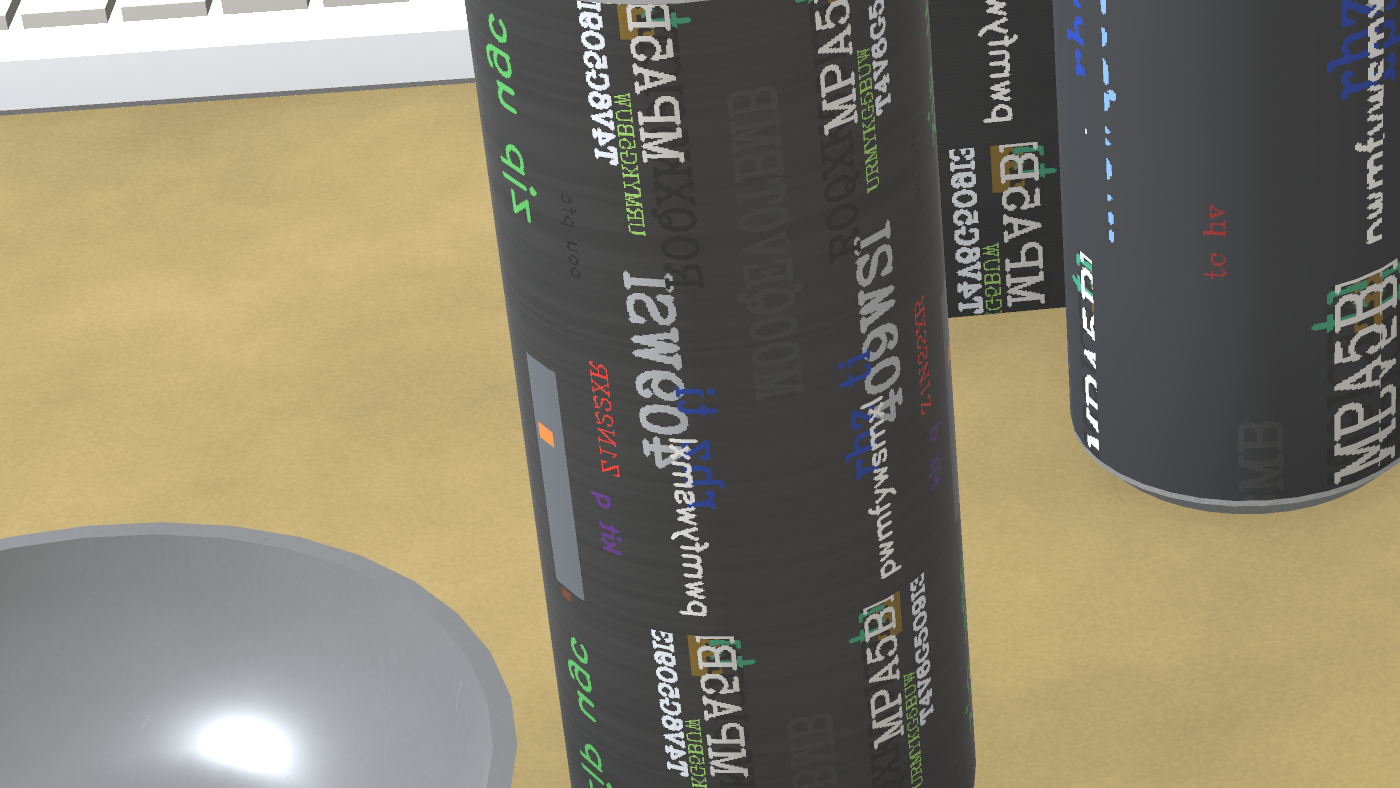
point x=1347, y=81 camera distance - 0.486 meters
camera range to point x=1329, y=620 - 0.500 meters
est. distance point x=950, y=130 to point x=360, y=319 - 0.106 meters
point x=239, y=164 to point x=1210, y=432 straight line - 0.213 meters
